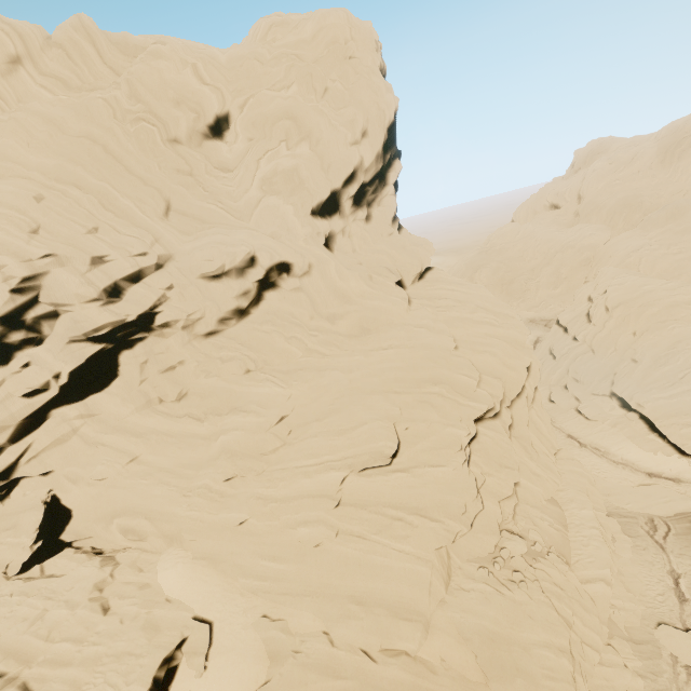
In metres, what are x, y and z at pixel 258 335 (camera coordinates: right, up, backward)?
(-5.66, 0.67, -22.50)

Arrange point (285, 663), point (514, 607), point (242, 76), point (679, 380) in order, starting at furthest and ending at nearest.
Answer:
point (679, 380) > point (242, 76) > point (514, 607) > point (285, 663)

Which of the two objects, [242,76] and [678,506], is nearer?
[242,76]

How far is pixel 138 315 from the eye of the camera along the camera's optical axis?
19281mm

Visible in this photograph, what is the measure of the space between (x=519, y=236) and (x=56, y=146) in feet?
264

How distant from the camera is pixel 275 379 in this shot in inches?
851

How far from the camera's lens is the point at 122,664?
13.3 metres

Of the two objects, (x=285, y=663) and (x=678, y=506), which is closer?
(x=285, y=663)

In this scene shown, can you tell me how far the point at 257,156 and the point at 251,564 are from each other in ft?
79.6

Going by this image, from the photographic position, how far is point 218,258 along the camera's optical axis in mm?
20891

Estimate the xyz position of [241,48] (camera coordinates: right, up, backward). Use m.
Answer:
(-7.80, 22.28, -25.88)

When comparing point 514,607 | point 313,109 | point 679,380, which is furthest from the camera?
point 679,380

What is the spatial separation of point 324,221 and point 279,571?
21.1 meters

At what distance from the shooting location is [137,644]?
1378 cm

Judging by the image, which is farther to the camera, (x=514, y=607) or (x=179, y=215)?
(x=179, y=215)

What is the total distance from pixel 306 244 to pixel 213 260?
6.31m

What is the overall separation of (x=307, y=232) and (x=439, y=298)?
36.7 feet

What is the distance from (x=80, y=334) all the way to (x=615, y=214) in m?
89.0

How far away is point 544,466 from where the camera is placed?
2466 centimetres

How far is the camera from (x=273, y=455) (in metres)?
19.4

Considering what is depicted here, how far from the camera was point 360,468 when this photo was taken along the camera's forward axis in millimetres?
18062

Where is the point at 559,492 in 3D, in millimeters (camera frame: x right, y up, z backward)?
(15178, -10437, -24469)

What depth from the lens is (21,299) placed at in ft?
54.2
